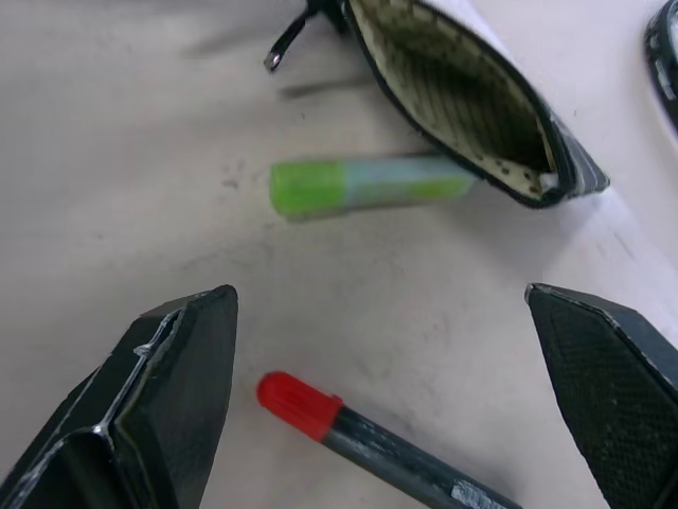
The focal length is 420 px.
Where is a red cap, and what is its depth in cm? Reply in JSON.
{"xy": [307, 408], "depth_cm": 14.3}
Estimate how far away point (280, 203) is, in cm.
18.1
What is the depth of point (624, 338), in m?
0.067
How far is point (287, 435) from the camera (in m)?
0.144
